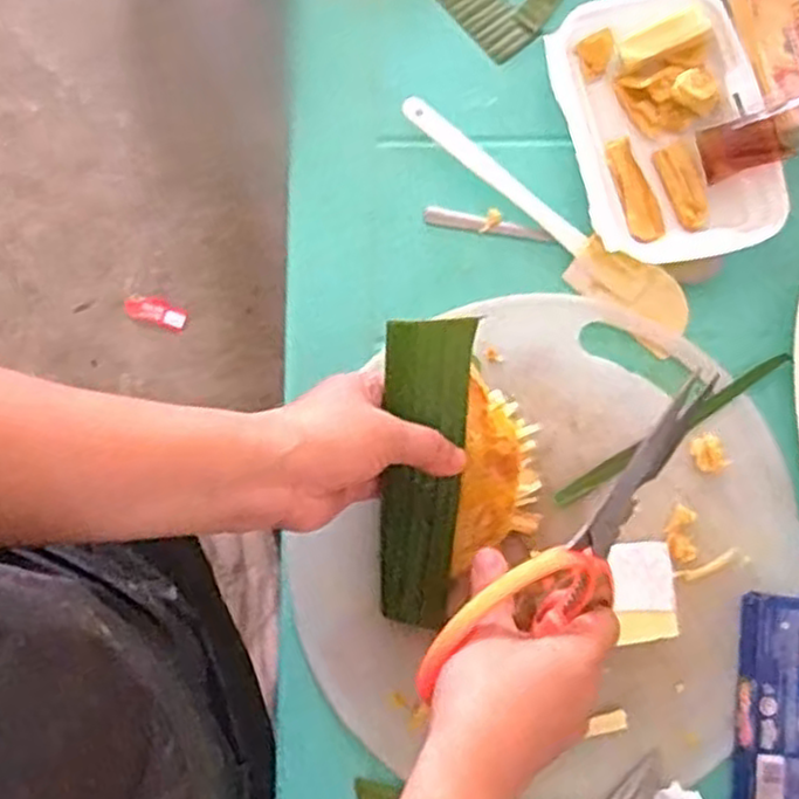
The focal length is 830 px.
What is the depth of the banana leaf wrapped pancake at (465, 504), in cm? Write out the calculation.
Edges: (436, 317), (434, 631)
Actual size across the view ~ 18.2 cm
Size in the image = sqrt((436 - 434)**2 + (631 - 317)**2) = 314 px
Distance from the camera = focal length * actual size / size in the image = 830 * 18.2 / 314 = 48.1 cm
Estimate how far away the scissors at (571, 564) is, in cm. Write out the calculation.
Edges: (417, 683), (710, 391)
Actual size across the view ~ 20.3 cm
Size in the image = sqrt((710 - 417)**2 + (683 - 391)**2) = 414 px
Distance from the camera = focal length * actual size / size in the image = 830 * 20.3 / 414 = 40.7 cm
